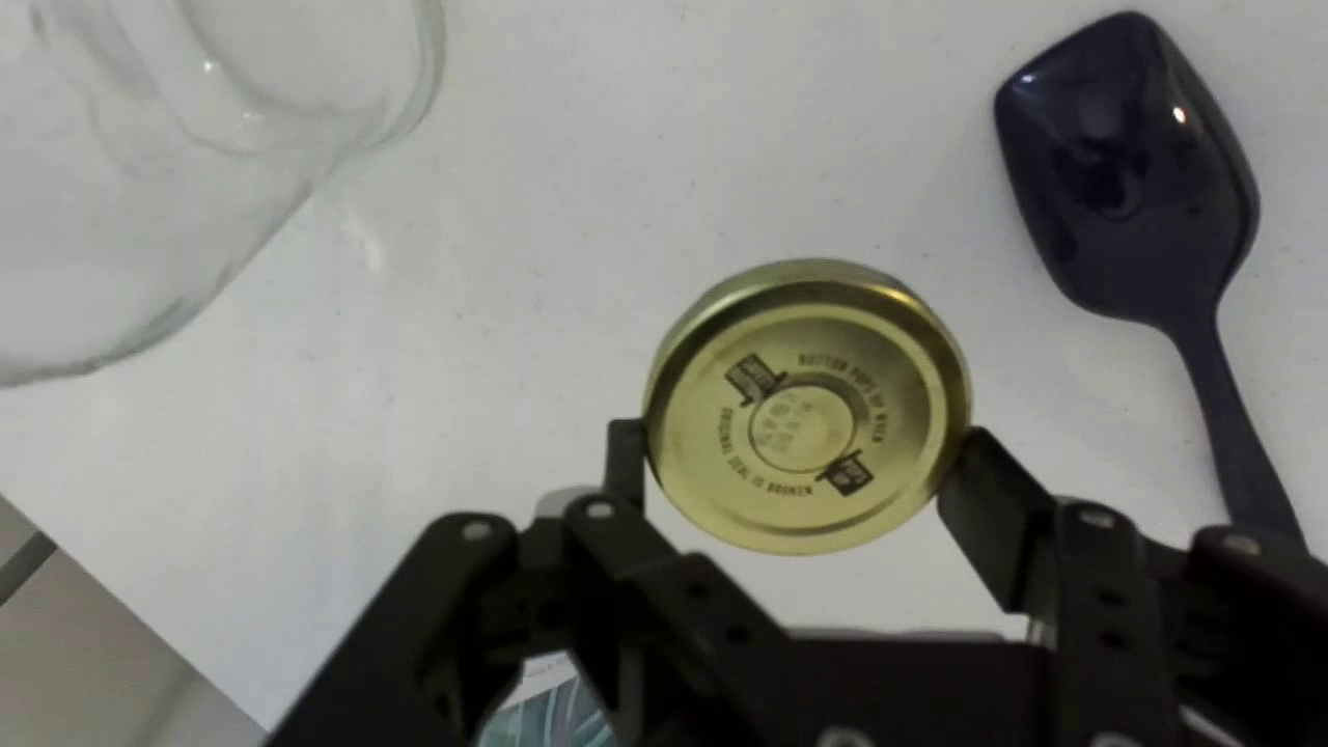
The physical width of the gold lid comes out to 0.065 metres.
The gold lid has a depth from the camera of 0.153 metres.
